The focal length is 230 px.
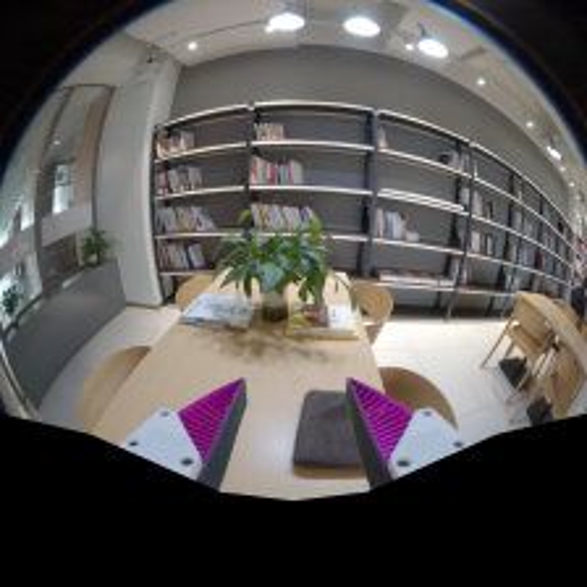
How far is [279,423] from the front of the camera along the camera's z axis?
0.43m

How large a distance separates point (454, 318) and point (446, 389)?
3.887 ft

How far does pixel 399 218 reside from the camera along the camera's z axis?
1.92m

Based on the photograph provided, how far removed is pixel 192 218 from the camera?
205.1 cm

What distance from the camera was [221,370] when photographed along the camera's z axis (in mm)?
562

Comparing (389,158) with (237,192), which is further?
(237,192)

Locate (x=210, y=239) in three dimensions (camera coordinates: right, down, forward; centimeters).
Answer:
(-90.0, -57.5, 233.2)

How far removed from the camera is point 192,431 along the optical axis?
3.33 inches

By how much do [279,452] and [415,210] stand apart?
236.5 cm

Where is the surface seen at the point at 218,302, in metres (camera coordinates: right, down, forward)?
(-0.285, 0.037, 0.839)

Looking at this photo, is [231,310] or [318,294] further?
[231,310]

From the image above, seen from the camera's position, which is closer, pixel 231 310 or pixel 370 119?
pixel 231 310

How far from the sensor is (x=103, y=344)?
5.321 ft

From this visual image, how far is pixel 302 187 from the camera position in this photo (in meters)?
1.80

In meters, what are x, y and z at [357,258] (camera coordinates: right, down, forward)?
(0.655, -0.358, 2.288)

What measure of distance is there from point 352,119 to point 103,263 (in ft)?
9.98

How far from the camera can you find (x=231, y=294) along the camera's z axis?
3.236 feet

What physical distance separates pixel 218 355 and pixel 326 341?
0.33 m

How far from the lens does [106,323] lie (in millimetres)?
1925

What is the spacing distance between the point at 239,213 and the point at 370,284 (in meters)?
1.58

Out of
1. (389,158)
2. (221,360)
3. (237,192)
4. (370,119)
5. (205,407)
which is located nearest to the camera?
(205,407)

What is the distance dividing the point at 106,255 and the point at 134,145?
1.37 meters

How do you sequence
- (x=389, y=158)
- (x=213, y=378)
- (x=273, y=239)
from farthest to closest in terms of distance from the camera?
(x=389, y=158)
(x=273, y=239)
(x=213, y=378)
